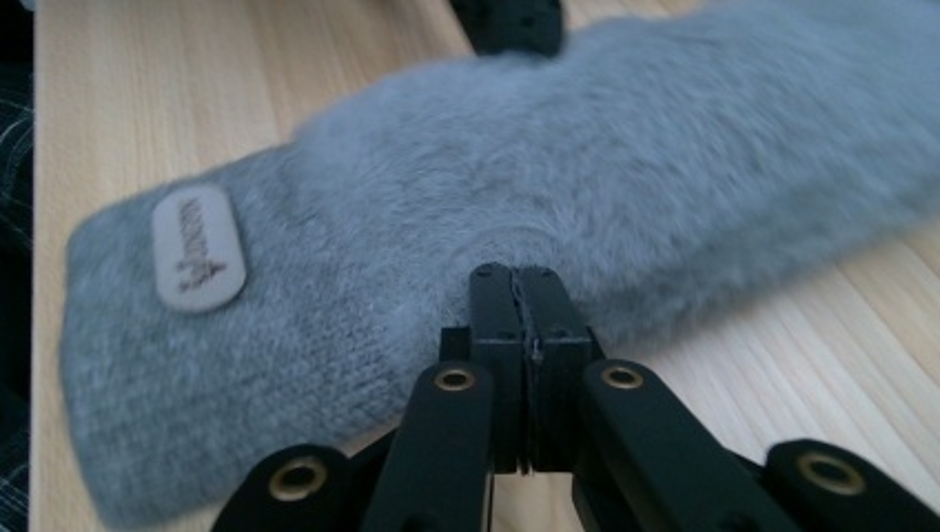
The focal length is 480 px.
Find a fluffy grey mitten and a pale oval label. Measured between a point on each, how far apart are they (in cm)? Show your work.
Fluffy grey mitten: pixel (670, 162), depth ≈ 11.2 cm
Pale oval label: pixel (198, 247), depth ≈ 12.4 cm
Difference in the image plane ≈ 11.9 cm
Depth difference = 12.4 − 11.2 = 1.2 cm
Total distance = √(difference in the image plane² + depth difference²) = √(11.9² + 1.2²) = 12.0 cm
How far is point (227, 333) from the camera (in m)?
0.11
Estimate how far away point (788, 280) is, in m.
0.11
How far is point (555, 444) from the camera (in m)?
0.08
